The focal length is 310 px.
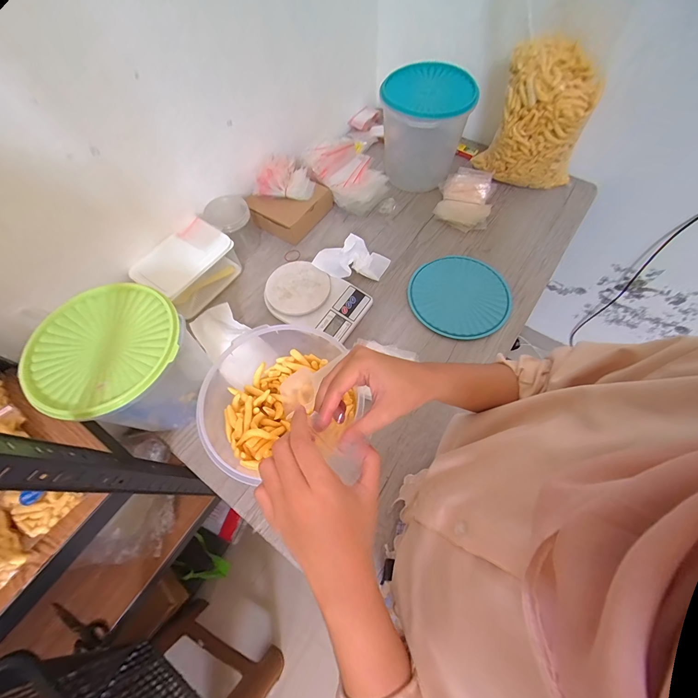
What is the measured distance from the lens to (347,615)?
225mm

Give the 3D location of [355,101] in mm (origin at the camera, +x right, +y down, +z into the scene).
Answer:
(20, -758, 962)

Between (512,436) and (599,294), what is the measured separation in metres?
1.126

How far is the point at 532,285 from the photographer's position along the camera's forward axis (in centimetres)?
70.5

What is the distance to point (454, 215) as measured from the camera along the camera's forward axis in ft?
2.488

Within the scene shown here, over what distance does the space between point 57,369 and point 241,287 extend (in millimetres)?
376

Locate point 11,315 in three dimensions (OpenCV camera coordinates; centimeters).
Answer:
(-54.4, -5.4, 50.6)

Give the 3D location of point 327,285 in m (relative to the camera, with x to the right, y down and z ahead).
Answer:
(-0.046, -0.134, 0.666)

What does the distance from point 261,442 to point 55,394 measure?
0.924ft

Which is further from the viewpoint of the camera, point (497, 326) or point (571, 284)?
point (571, 284)

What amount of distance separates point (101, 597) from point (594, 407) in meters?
1.017

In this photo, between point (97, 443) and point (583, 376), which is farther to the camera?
point (97, 443)

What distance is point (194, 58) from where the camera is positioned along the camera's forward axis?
0.814 metres

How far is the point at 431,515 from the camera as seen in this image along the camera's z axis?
0.984 ft

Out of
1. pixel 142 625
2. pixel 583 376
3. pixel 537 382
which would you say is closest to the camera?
pixel 583 376

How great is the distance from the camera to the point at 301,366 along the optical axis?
0.492 m

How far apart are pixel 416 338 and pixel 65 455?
0.558 m

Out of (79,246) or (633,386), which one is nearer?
(633,386)

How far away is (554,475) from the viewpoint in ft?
0.754

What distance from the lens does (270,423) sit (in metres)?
0.453

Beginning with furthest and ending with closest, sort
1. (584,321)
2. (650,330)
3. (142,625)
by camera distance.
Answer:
(584,321) → (650,330) → (142,625)

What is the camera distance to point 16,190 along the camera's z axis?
0.456 meters

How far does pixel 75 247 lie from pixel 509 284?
0.838 metres
